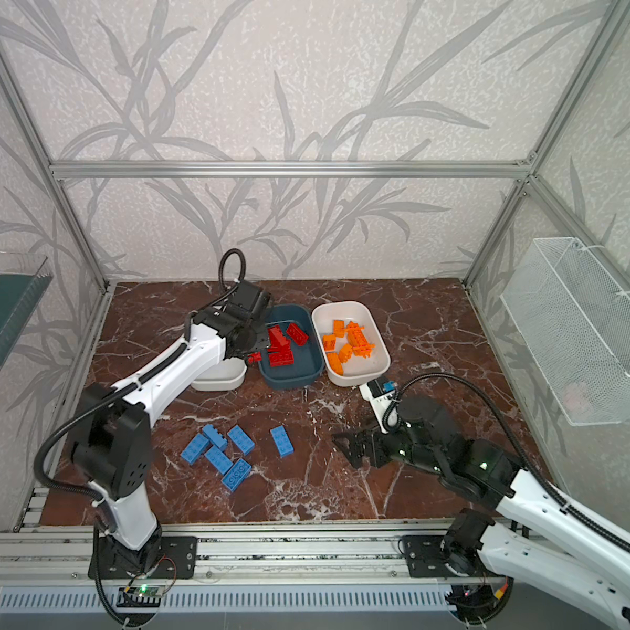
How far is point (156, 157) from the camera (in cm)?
95.4
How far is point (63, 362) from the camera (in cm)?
106.5
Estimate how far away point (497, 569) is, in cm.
61.3
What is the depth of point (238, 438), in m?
0.895
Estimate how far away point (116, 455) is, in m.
0.462
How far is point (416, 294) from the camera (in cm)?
120.4
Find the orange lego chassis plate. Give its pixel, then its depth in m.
(357, 339), 1.035 m
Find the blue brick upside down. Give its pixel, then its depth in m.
(234, 477), 0.835 m
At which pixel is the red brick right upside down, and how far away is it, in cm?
(278, 358), 102.1 cm
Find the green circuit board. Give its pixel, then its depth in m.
(143, 595), 0.720 m
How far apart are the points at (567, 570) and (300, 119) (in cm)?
94.9
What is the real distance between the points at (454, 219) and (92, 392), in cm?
104.5
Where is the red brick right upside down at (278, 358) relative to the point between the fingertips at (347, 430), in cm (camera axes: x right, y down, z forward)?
-12.9, -11.1, 26.4
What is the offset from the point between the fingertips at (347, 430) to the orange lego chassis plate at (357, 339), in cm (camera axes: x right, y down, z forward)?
8.4, -16.0, 27.9
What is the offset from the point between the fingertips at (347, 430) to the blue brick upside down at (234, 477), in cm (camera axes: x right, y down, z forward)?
-22.8, 12.4, 7.8
